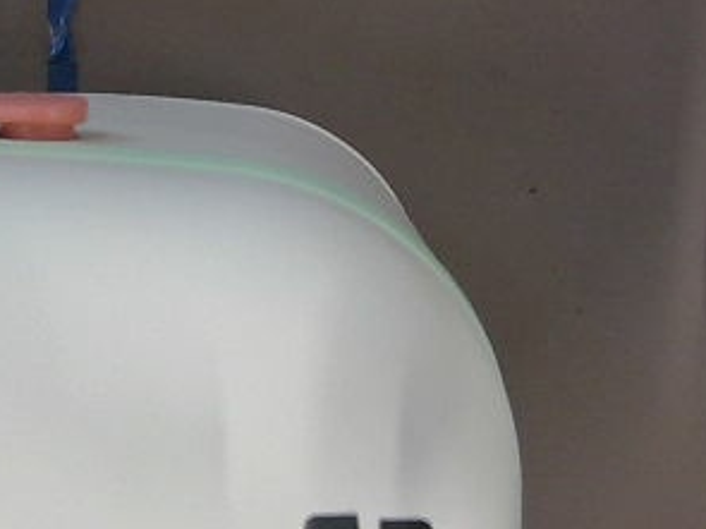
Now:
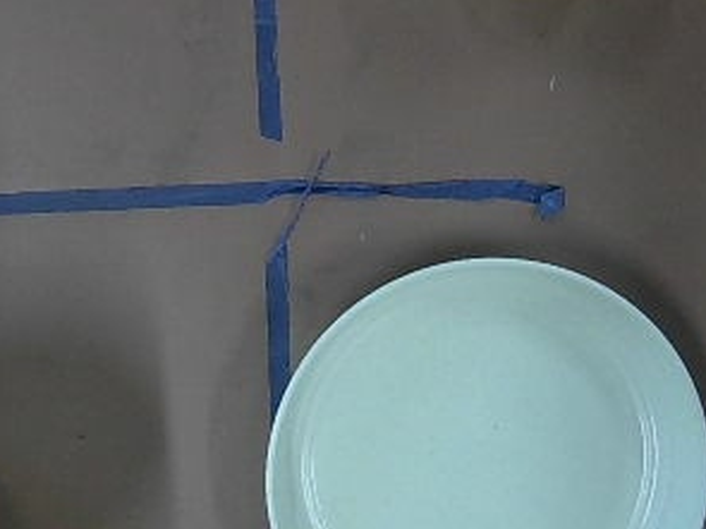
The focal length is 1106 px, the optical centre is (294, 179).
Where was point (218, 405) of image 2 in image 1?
out of view
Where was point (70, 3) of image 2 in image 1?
out of view
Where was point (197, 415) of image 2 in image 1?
[701, 175]
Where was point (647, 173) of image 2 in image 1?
out of view
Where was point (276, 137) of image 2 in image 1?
out of view
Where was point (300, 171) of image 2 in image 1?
out of view
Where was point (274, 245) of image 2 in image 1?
out of view
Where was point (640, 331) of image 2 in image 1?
out of view
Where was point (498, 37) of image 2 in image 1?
out of view
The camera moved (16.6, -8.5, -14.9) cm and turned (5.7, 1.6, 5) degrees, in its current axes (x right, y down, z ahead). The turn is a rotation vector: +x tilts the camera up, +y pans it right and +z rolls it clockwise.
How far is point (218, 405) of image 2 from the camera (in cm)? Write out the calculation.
In image 1: out of view, so can't triangulate
Estimated depth ≈ 50.6 cm
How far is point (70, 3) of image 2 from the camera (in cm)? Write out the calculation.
In image 1: out of view, so can't triangulate
Estimated depth ≈ 48.9 cm
